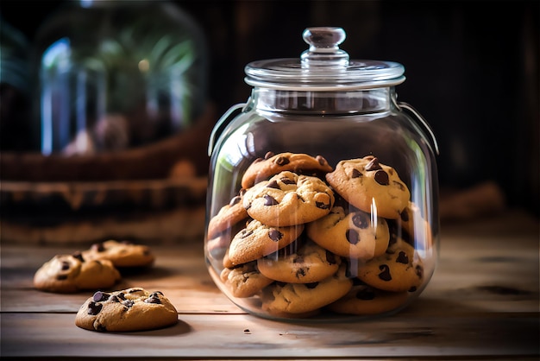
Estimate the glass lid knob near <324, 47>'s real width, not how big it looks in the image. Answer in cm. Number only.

3.3

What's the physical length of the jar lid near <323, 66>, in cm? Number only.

11.2

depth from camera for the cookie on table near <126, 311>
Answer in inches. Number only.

30.5

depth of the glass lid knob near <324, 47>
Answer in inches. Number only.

32.3

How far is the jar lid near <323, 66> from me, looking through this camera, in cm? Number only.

80.3

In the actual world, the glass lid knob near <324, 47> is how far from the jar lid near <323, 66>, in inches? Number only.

1.0

